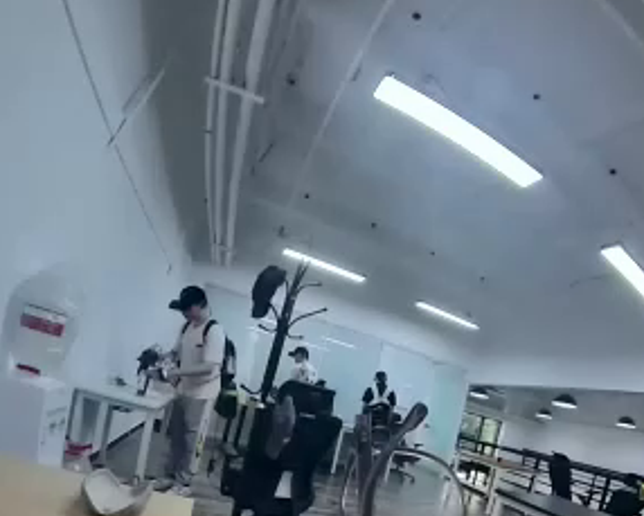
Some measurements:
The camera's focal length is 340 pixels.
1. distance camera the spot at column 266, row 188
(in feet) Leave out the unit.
17.1
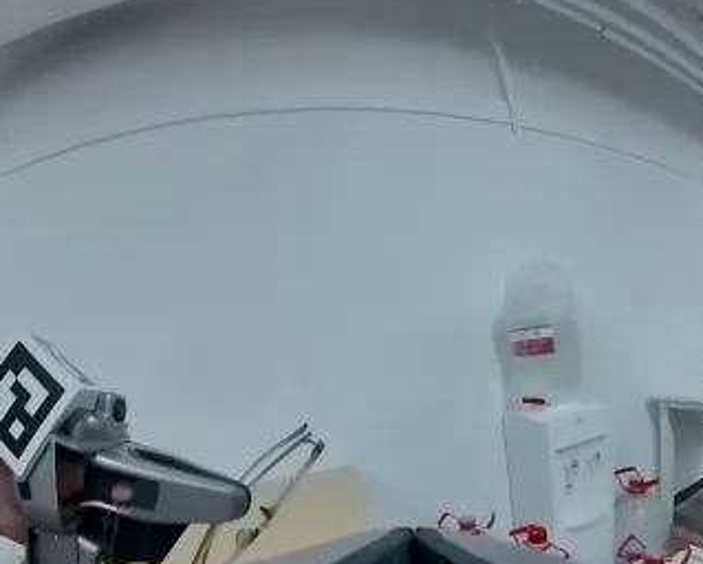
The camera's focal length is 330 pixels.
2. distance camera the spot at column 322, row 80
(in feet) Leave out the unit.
4.8
